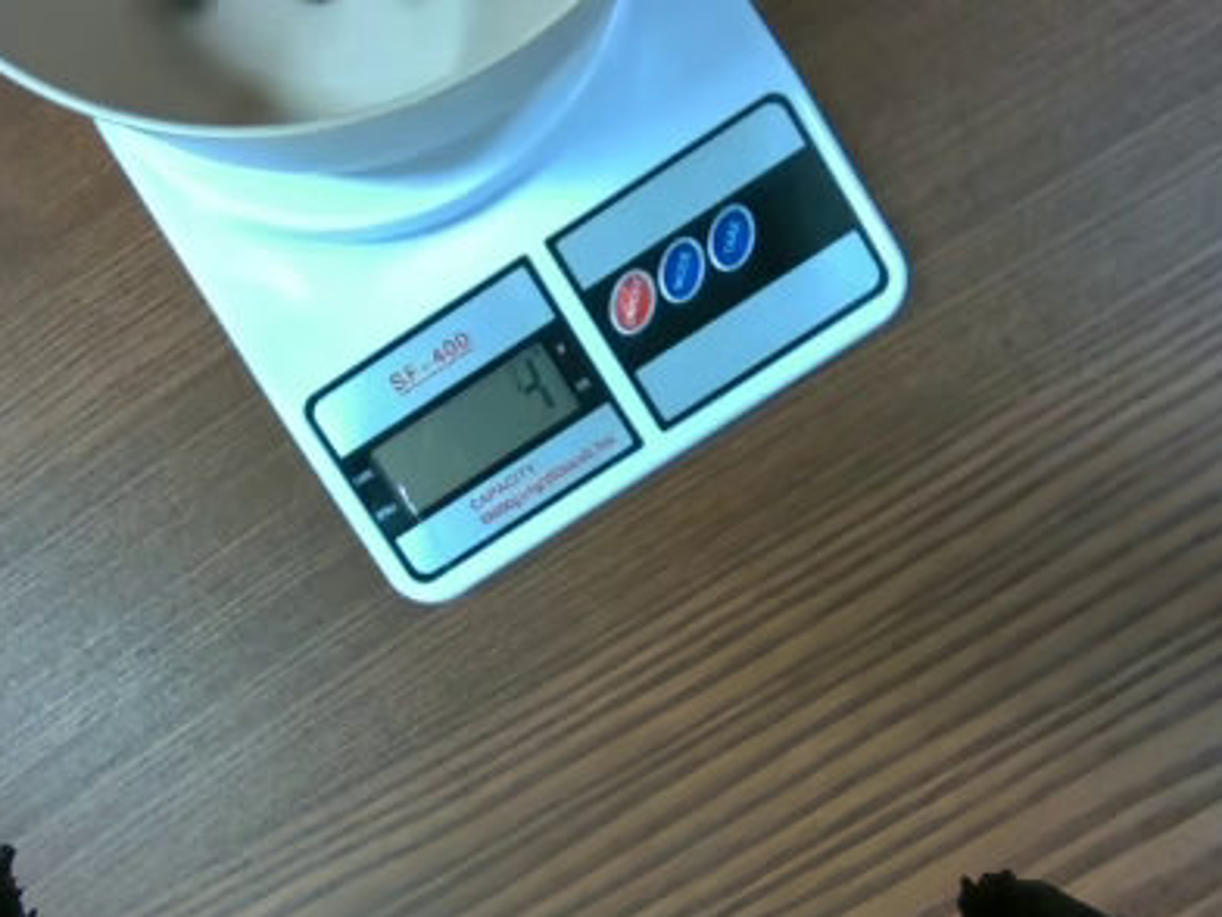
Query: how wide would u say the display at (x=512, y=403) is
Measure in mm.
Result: about 20 millimeters
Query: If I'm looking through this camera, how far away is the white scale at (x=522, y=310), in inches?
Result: about 9.9 inches
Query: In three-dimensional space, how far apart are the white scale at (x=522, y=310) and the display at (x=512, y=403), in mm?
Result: about 23 millimeters
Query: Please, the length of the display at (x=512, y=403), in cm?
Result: about 5.1 centimeters
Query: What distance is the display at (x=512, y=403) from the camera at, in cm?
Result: about 25.5 centimeters
